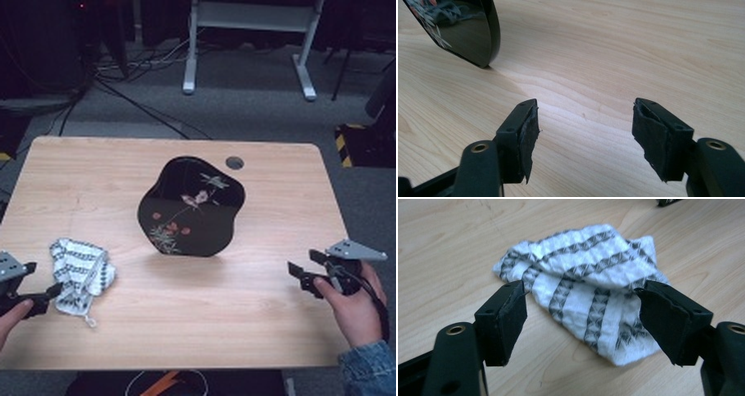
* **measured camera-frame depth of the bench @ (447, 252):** 21 cm.
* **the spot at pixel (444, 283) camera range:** 19 cm.
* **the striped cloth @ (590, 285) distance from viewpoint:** 16 cm.
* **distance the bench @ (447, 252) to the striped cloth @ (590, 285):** 18 cm.
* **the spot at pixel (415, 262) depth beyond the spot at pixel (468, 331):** 13 cm.
